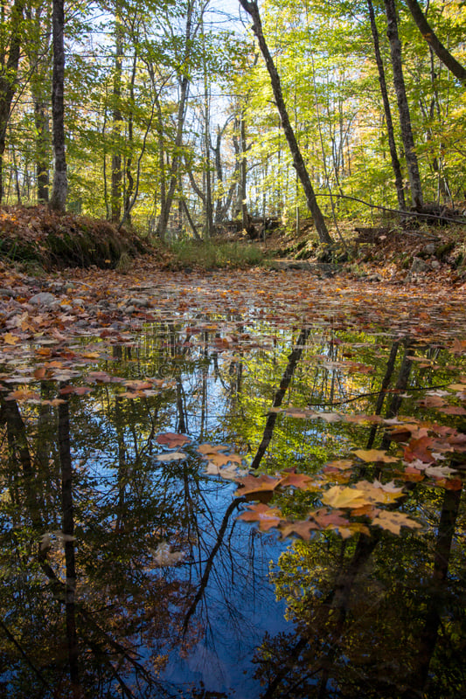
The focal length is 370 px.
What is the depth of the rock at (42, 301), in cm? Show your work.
Endpoints: (29, 298), (60, 302)
True size ~ 33.2 cm
Apparent size = sqrt((60 - 29)**2 + (302 - 298)**2) = 31 px
Distance = focal length * true size / apparent size = 370 * 33.2 / 31 = 396.3 cm
